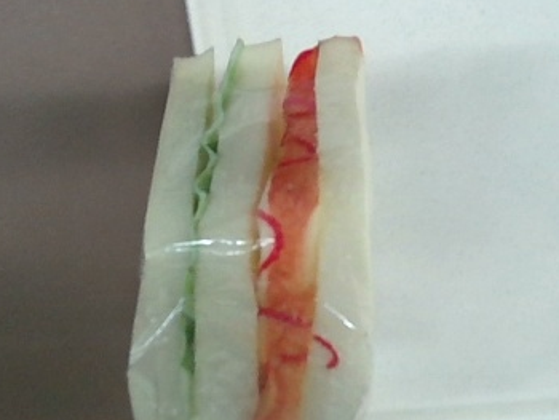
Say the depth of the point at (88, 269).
roughly 29.1 cm

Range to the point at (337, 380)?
roughly 11.6 cm

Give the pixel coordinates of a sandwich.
(256, 275)

